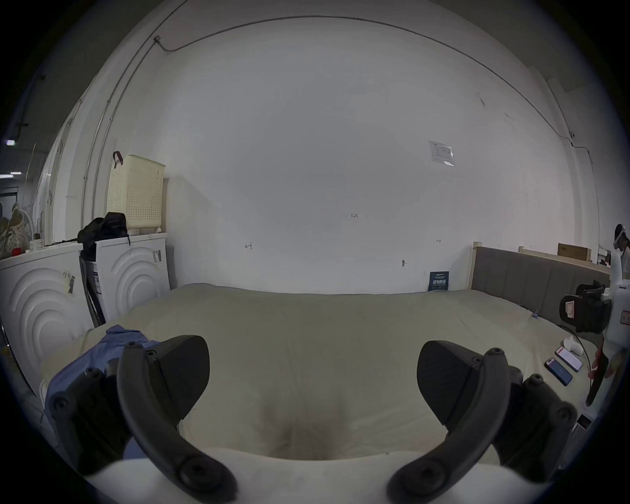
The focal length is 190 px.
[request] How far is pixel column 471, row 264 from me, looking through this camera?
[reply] About 1.055 m.
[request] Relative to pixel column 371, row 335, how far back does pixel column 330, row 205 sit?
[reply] About 0.462 m.
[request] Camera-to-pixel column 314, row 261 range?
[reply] About 1.103 m.
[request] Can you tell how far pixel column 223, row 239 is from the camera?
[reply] About 1.095 m.
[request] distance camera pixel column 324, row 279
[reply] About 1.115 m.
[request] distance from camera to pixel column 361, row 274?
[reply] About 1.111 m.
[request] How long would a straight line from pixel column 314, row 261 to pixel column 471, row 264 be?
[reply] About 1.152 m.
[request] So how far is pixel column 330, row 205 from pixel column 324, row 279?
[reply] About 0.443 m.
